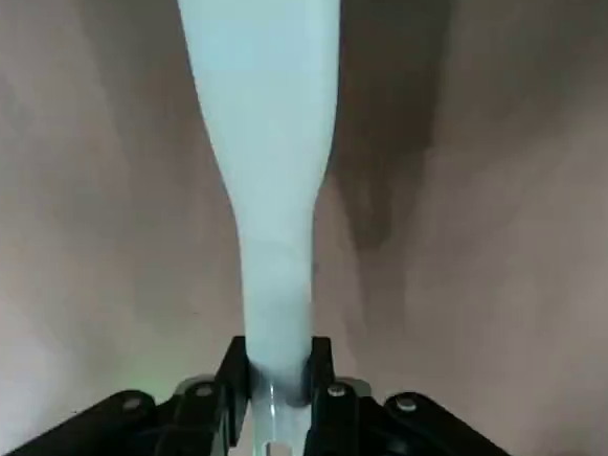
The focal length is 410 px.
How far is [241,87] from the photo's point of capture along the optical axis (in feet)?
0.30

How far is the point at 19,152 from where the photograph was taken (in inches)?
7.72

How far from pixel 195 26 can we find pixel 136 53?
0.10 m

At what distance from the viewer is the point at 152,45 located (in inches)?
6.42

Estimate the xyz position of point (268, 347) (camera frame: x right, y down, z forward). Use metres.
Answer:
(-0.011, 0.037, 0.127)

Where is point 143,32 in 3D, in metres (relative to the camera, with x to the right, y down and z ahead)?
(-0.064, -0.078, 0.160)

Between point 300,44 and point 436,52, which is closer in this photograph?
point 300,44

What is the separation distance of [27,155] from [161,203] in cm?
6.7

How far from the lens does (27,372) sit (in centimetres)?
30.7

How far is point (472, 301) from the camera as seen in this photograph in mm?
230

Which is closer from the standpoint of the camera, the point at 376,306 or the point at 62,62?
the point at 62,62

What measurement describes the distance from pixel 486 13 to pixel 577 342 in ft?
0.66

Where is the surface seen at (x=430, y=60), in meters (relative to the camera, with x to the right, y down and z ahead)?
(0.050, -0.066, 0.158)

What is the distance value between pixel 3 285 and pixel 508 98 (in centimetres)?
29.9

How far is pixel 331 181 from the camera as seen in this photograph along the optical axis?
193mm

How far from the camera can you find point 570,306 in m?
0.23

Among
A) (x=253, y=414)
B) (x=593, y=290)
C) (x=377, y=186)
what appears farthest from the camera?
(x=593, y=290)

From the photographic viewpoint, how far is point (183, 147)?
18.9cm

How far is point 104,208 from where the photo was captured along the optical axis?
21.2 centimetres

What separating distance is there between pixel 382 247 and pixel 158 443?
0.15 m

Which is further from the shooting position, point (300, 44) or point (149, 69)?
point (149, 69)

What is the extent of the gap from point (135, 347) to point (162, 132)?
16.6 centimetres

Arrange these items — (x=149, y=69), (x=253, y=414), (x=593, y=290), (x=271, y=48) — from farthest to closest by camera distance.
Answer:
(x=593, y=290) > (x=149, y=69) > (x=253, y=414) > (x=271, y=48)
